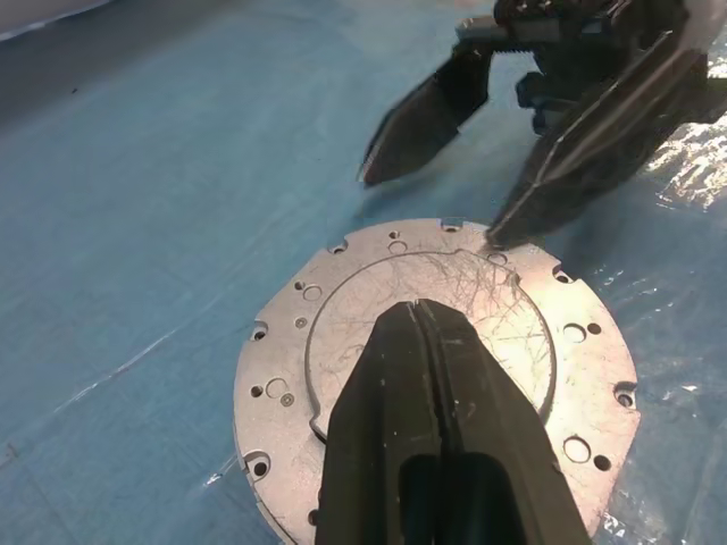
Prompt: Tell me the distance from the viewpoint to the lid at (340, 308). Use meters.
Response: 0.125 m from the camera.

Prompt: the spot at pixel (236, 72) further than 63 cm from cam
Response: no

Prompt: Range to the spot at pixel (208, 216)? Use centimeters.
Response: I'd say 21.6 cm.

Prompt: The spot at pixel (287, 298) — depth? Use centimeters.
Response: It's roughly 13.2 cm from the lens.

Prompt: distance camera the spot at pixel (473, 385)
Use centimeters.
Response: 6.6 cm from the camera.

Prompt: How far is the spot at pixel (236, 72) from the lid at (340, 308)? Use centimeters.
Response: It's about 25.3 cm.

